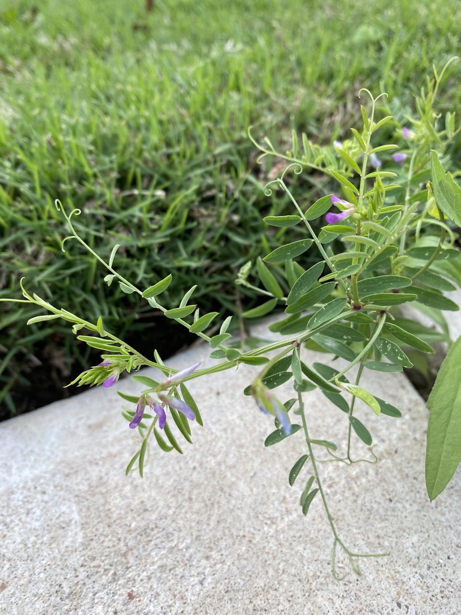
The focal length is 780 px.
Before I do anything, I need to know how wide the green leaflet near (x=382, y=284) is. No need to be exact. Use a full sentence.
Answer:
Side to side, the width of the green leaflet near (x=382, y=284) is about 6 millimeters.
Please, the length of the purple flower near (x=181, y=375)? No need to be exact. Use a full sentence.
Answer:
The estimate for the length of the purple flower near (x=181, y=375) is 14 millimeters.
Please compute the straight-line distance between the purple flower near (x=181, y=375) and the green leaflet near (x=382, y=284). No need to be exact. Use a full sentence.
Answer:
The estimated distance from the green leaflet near (x=382, y=284) to the purple flower near (x=181, y=375) is 79 millimeters.
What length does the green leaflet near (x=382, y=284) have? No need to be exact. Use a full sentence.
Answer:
The estimated length of the green leaflet near (x=382, y=284) is 19 millimeters.
